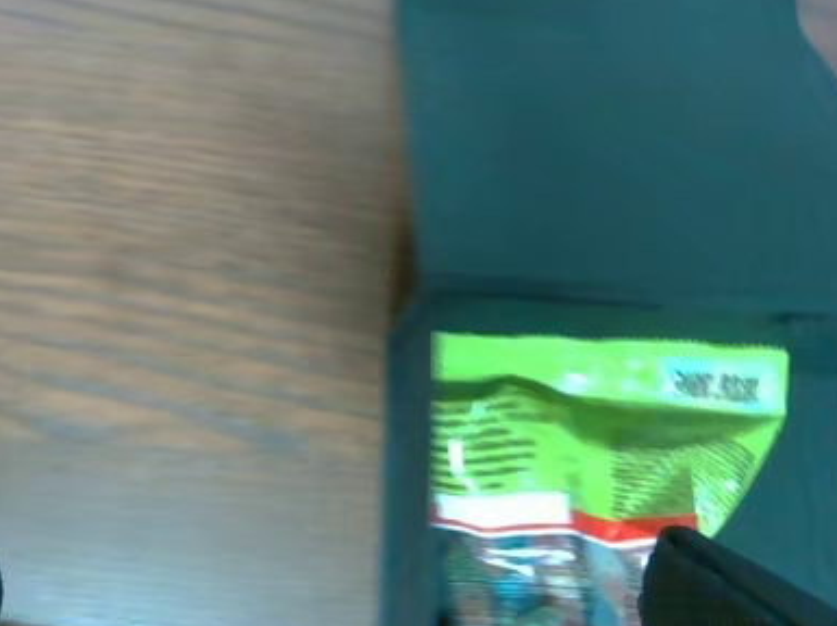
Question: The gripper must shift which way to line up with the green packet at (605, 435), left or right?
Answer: right

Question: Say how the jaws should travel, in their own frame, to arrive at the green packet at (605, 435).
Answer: right 10.5 centimetres, down 7.9 centimetres, forward 13.9 centimetres

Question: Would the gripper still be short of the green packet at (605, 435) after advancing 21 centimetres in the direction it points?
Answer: nope

